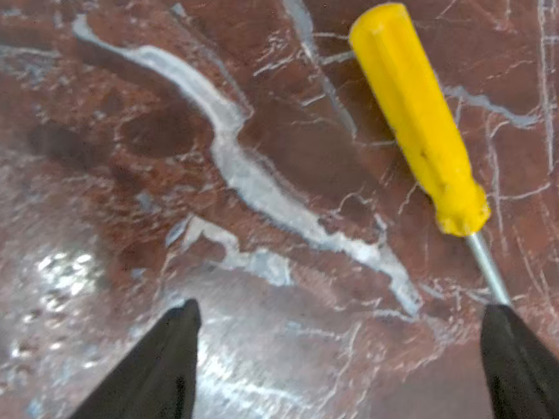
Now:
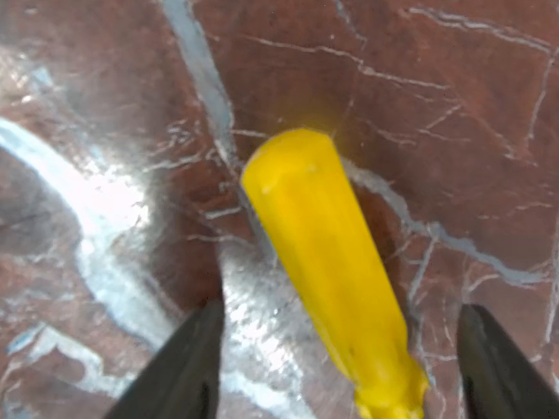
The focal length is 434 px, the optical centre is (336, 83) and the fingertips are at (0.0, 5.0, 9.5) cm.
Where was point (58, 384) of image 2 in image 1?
[206, 267]
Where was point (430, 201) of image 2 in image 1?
[452, 69]
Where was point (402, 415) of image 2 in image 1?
[477, 213]
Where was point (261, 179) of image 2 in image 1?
[369, 25]
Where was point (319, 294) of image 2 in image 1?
[414, 110]
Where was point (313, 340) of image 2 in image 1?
[390, 195]
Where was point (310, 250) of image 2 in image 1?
[406, 76]
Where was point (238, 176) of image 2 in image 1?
[320, 68]
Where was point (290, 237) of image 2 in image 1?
[393, 67]
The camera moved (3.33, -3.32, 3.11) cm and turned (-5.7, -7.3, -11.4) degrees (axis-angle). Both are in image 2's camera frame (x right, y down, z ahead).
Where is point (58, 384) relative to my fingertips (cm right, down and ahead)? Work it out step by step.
Match in image 1: (206, 267)
Lens distortion: small
Corrected for the turn = (206, 267) rotated by (5.7, 7.3, 11.4) degrees = (240, 191)
Parallax in y = 191 - 384 = -193 px
Pixels from centre = 191 - 83 = 108 px
Depth = (focal length * move down - pixels from centre * move ahead) / parallax = (434 * (-3.32) - 108 * 3.11) / (-193) = (-1440.88 - 335.88) / (-193) = -1776.76 / (-193) = 9.2 cm
Right of the camera: about -5.9 cm
Down from the camera: about 6.0 cm
From the fingertips = (right, down, depth) - fingertips = (-5.9, 6.0, 9.2) - (0.0, 5.0, 9.5) = (-5.9, 1.0, -0.3) cm
Is that point where the fingertips would close? no
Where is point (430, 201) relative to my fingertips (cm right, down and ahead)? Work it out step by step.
Match in image 1: (452, 69)
Lens distortion: small
Corrected for the turn = (452, 69) rotated by (5.7, 7.3, 11.4) degrees = (519, 54)
Parallax in y = 54 - 201 = -147 px
Pixels from centre = 54 - 83 = -29 px
Depth = (focal length * move down - pixels from centre * move ahead) / parallax = (434 * (-3.32) - (-29) * 3.11) / (-147) = (-1440.88 - (-90.19)) / (-147) = -1350.69 / (-147) = 9.2 cm
Right of the camera: about 2.0 cm
Down from the camera: about 2.3 cm
From the fingertips = (right, down, depth) - fingertips = (2.0, 2.3, 9.2) - (0.0, 5.0, 9.5) = (2.0, -2.7, -0.3) cm
Is that point where the fingertips would close? no
